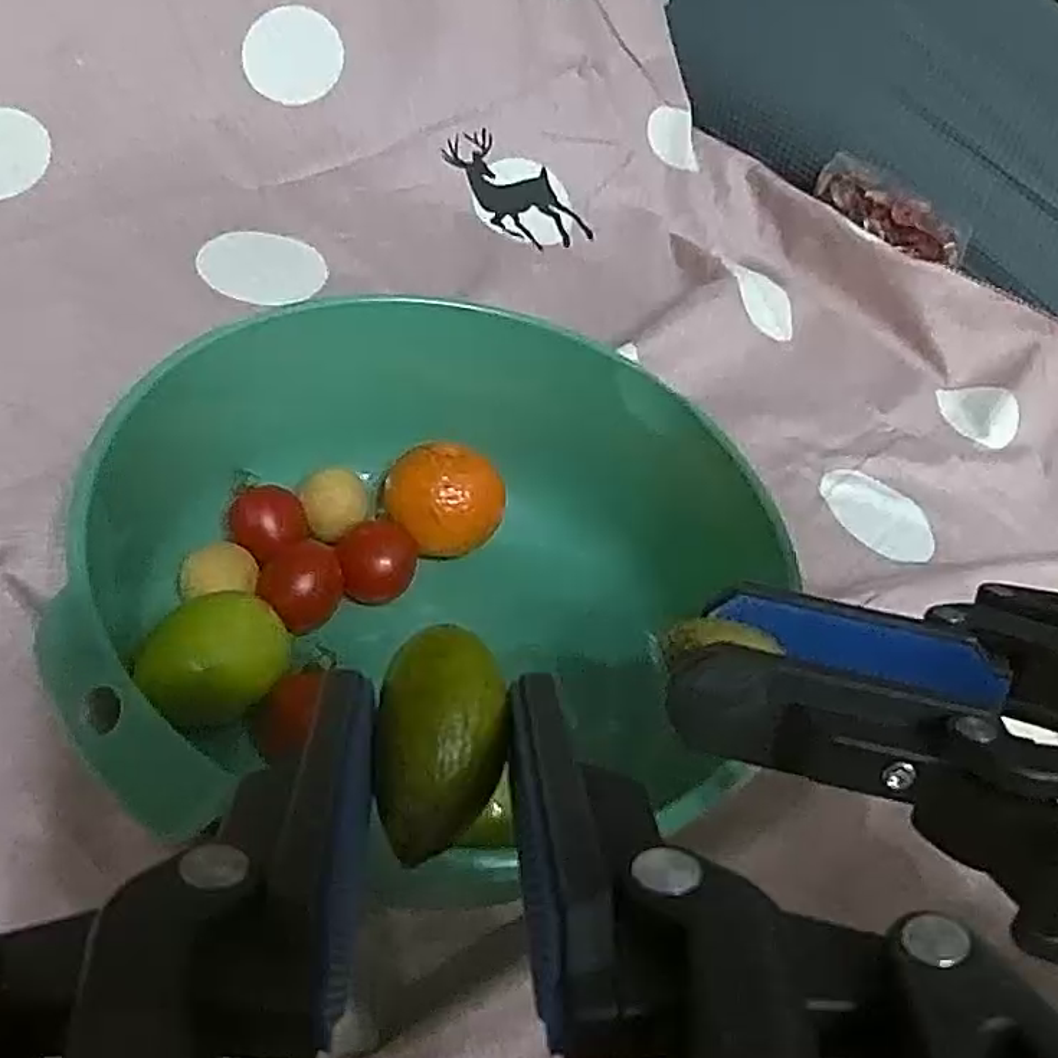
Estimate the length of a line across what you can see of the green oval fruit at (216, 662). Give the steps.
Actual size ~ 3.6 cm
Endpoints: (169, 615), (257, 702)
Size in the image = sqrt((257 - 169)**2 + (702 - 615)**2) = 124 px
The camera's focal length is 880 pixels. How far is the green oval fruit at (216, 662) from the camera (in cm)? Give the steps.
Depth = focal length * actual size / size in the image = 880 * 3.6 / 124 = 25.5 cm
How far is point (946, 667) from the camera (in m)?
0.140
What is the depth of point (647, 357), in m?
0.442
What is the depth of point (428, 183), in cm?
54.5
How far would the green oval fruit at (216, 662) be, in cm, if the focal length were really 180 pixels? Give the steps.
Depth = focal length * actual size / size in the image = 180 * 3.6 / 124 = 5.2 cm
